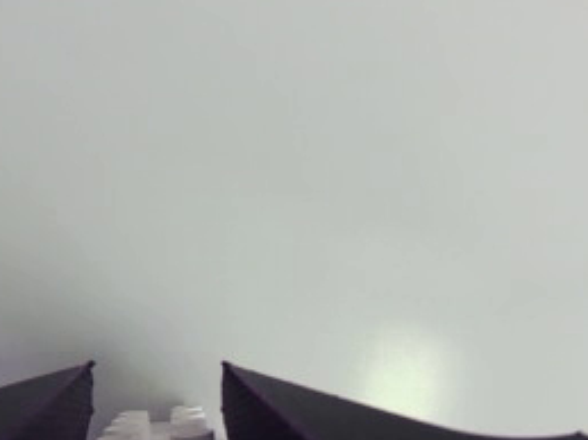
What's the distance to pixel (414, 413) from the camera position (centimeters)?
Approximately 16.9 centimeters

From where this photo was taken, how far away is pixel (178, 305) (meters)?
Approximately 0.155 meters

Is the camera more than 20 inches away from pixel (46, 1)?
Nope

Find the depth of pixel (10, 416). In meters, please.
Approximately 0.055 meters

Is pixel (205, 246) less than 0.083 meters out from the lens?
Nope

